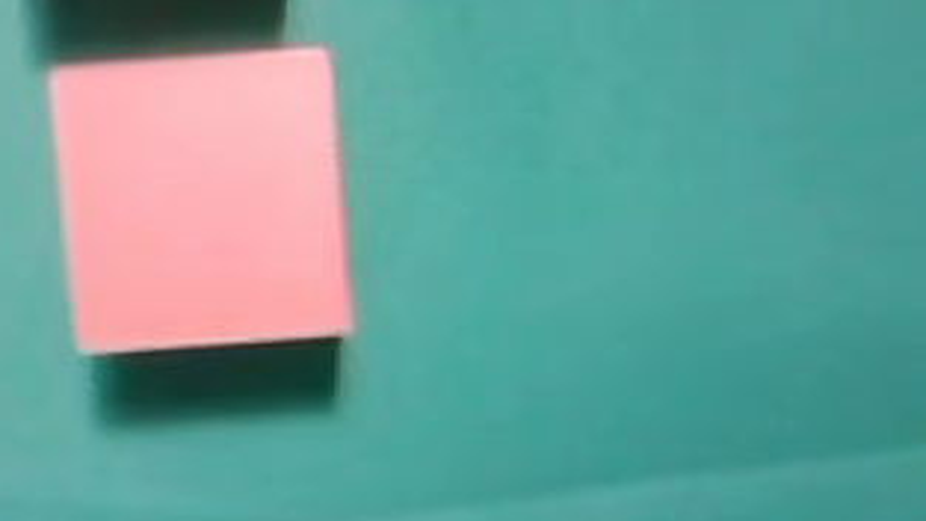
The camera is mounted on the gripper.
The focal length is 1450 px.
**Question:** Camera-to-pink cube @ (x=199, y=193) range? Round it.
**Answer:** That's 0.15 m.

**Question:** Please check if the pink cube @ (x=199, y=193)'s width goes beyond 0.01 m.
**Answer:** yes

